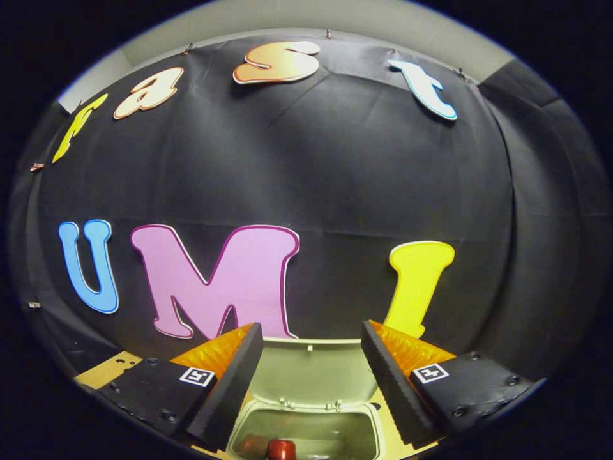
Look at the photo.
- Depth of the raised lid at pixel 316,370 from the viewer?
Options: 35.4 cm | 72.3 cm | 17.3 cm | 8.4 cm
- 17.3 cm
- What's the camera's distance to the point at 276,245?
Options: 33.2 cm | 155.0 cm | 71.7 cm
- 33.2 cm
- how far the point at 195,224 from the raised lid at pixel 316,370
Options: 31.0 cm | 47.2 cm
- 31.0 cm
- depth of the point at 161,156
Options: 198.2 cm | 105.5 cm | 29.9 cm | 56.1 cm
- 29.9 cm
